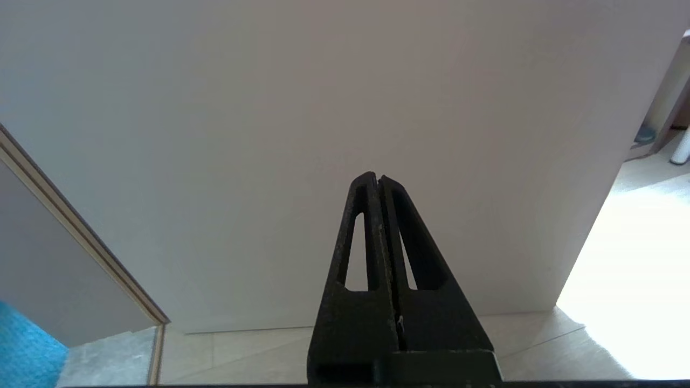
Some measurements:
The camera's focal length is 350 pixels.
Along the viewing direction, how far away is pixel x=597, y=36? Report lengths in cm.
around 43.2 centimetres
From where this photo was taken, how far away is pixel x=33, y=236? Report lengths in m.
around 0.675 metres
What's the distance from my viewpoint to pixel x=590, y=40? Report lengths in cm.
around 43.5 centimetres
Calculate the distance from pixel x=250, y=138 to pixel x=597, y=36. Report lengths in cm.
around 48.0 centimetres
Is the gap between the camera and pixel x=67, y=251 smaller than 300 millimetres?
no
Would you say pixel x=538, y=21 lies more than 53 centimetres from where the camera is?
no
